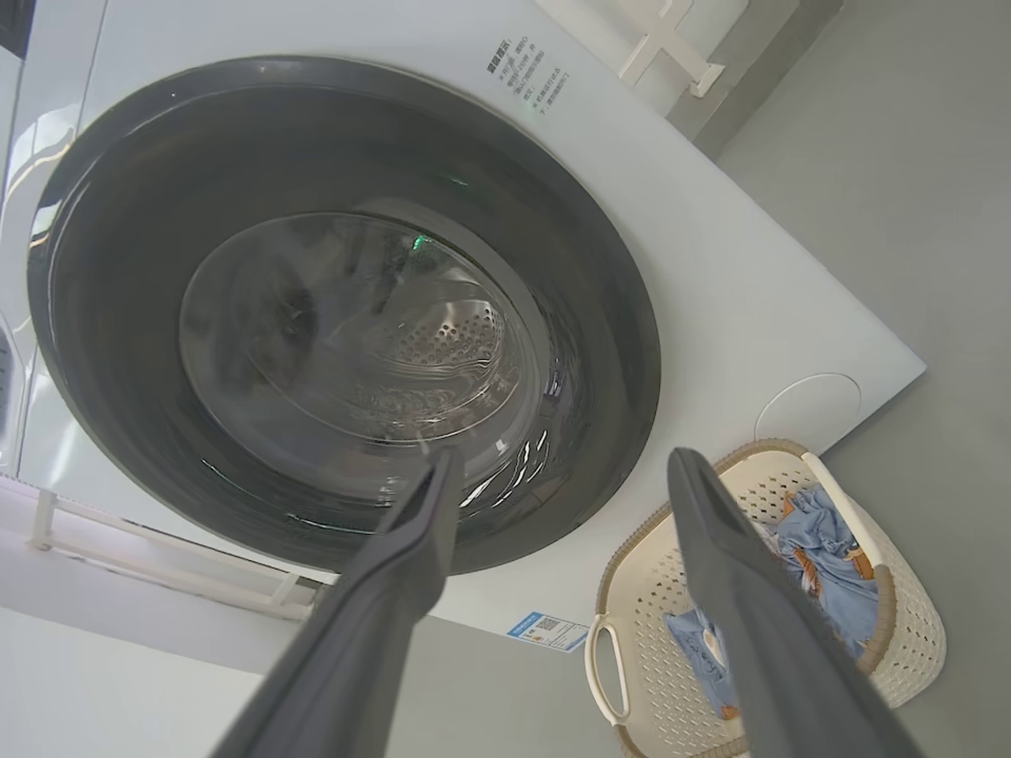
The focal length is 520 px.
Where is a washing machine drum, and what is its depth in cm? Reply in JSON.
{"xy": [338, 291], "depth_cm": 43.6}
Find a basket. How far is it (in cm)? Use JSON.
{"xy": [666, 722], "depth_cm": 50.9}
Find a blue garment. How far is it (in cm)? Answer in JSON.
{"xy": [811, 530], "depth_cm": 46.0}
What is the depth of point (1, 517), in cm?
155.0
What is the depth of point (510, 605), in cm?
67.7
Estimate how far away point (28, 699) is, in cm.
122.5
